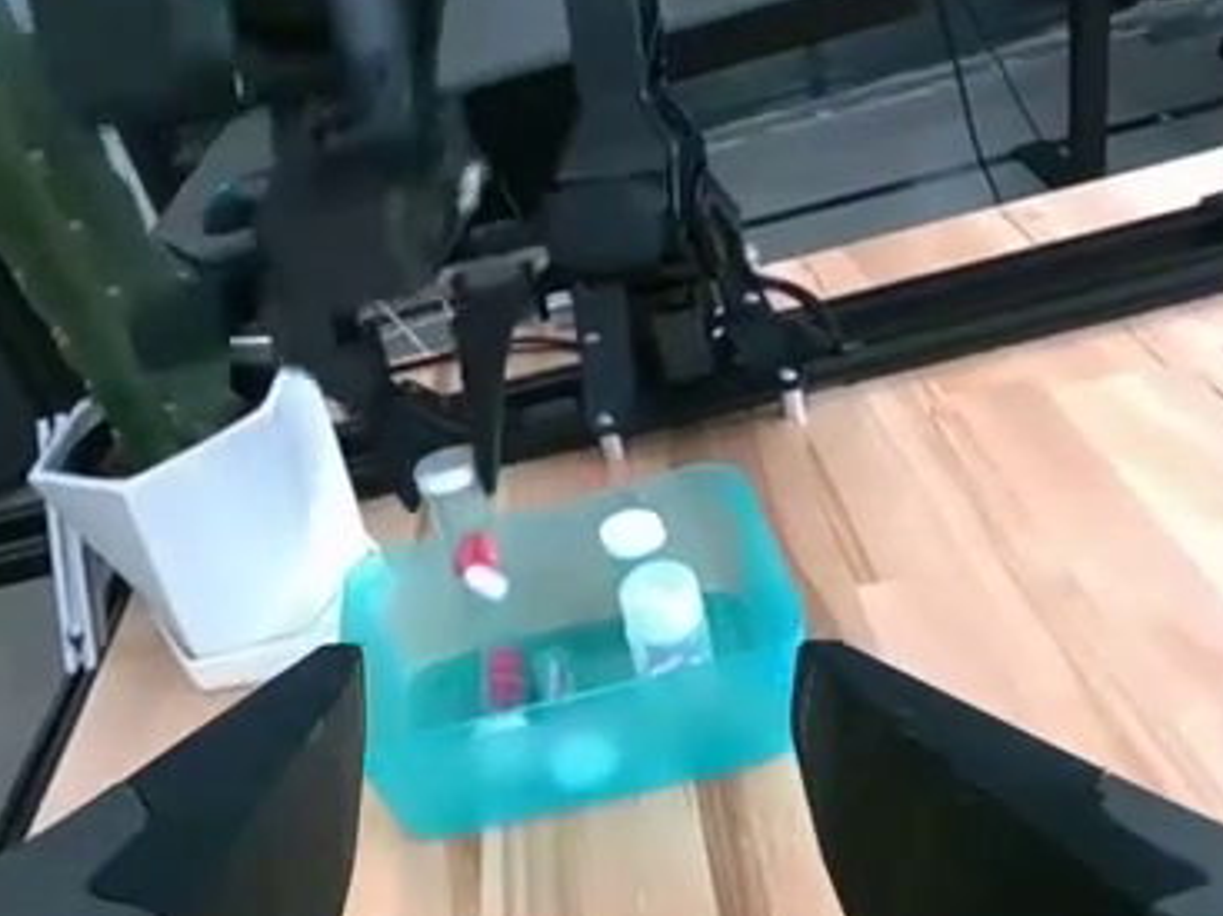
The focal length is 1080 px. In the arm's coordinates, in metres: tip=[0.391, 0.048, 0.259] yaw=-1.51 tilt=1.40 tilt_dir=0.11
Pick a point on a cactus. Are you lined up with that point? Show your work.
Cactus: at (38, 184)
Going straight down, the gripper lands: below the image
Gap right in the image ~ -0.203 m
Gap up in the image ~ 0.367 m
Image right, in the arm's axes = (cos(yaw), sin(yaw)) = (cos(-1.51), sin(-1.51)) = (0.061, -0.998)
Image up, in the arm's axes = (-sin(yaw), cos(yaw)) = (0.998, 0.061)
Move = gap right * image right + gap up * image up = -0.203 * (0.061, -0.998) + 0.367 * (0.998, 0.061) = (0.354, 0.225) m
Goal = tip + move = (0.391, 0.048) + (0.354, 0.225) = (0.745, 0.273) m
Length of the move = sqrt(0.354**2 + 0.225**2) = 0.419 m
Lined up (within 0.02 m)? 0.419 >= 0.02, so no
